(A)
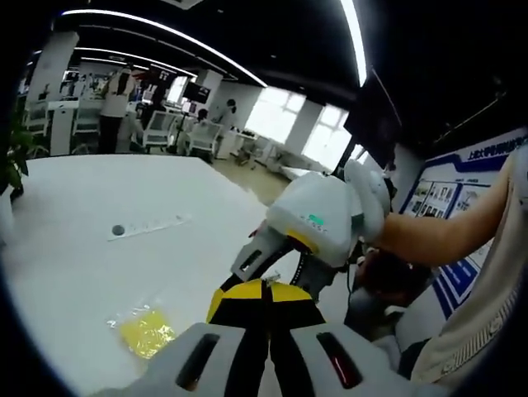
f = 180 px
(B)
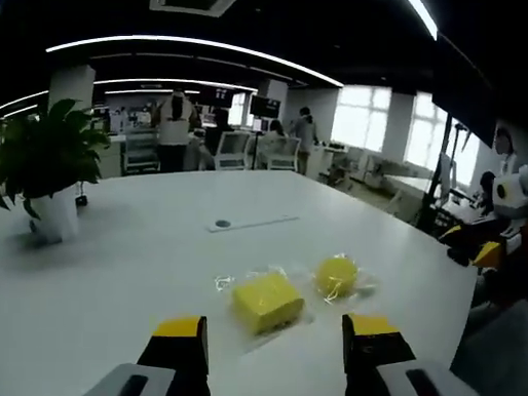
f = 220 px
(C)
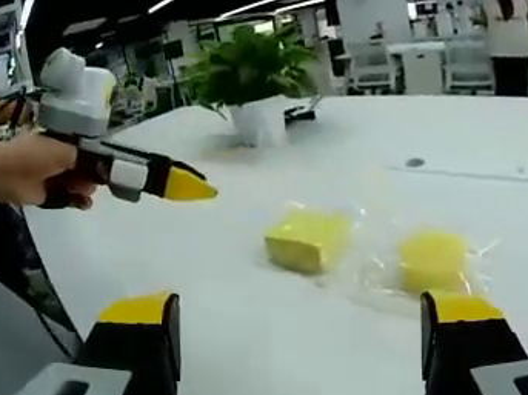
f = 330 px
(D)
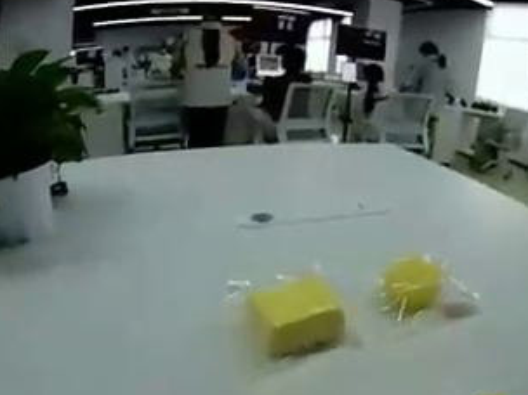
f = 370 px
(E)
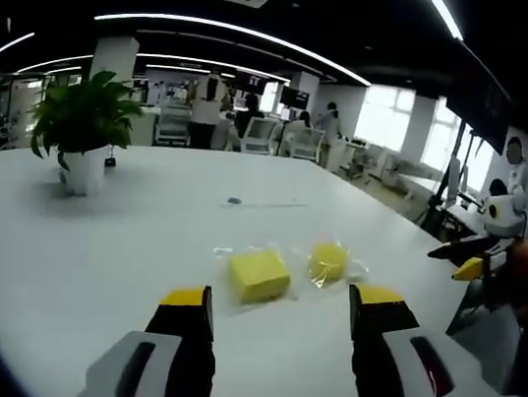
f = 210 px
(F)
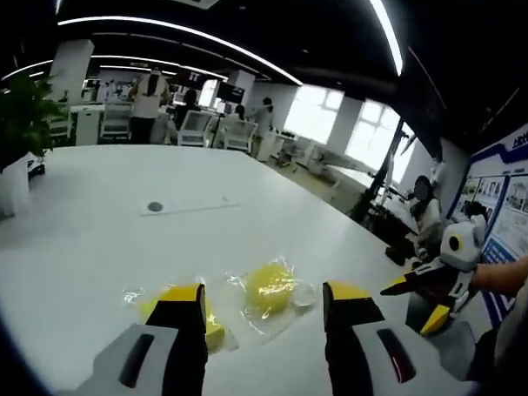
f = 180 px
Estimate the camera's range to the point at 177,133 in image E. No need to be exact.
Roughly 2.78m from the viewpoint.
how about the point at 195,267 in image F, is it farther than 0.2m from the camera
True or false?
true
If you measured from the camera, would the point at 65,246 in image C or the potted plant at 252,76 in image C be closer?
The point at 65,246 in image C is closest.
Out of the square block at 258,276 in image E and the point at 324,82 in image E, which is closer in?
The closer one is the square block at 258,276 in image E.
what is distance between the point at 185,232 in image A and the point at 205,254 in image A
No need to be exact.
Just about 0.10m.
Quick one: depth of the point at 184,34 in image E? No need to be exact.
I'd say 3.69m.
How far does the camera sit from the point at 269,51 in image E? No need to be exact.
I'd say 4.73m.
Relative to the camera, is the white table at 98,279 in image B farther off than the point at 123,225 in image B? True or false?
false
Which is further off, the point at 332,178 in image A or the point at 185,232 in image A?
Farther: the point at 185,232 in image A
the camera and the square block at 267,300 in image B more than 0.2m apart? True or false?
true
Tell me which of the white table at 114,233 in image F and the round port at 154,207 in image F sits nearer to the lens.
The white table is closer to the camera.
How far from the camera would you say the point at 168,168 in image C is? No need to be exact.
Estimated at 0.30m.
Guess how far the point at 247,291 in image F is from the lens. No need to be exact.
0.29m from the camera.
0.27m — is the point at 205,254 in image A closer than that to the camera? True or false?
false
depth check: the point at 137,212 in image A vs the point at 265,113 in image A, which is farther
The point at 265,113 in image A, by depth.
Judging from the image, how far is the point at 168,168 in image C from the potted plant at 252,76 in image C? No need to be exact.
Approximately 0.54m.
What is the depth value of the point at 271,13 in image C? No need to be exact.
Roughly 5.31m from the viewpoint.
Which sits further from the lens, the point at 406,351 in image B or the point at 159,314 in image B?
It's the point at 159,314 in image B.
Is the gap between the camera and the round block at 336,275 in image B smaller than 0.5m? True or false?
true
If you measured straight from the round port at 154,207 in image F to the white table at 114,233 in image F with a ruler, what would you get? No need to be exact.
0.14m
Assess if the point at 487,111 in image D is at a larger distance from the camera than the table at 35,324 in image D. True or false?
true
